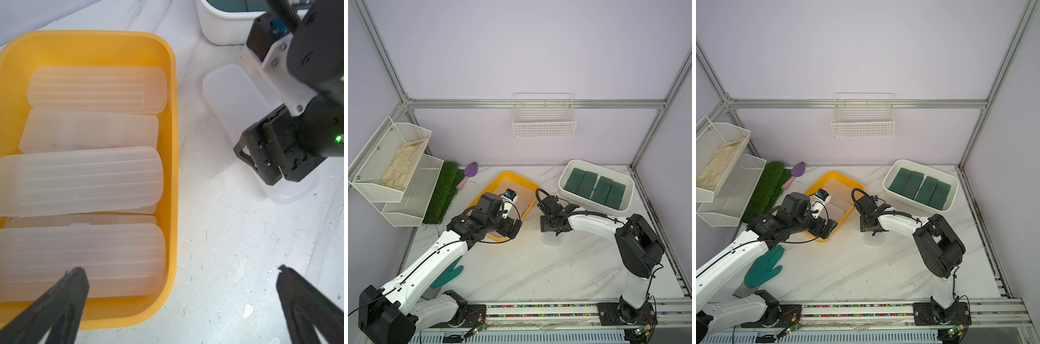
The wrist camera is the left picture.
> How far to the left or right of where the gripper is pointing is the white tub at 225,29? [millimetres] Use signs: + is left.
-69
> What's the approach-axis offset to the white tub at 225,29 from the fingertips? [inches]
13.3
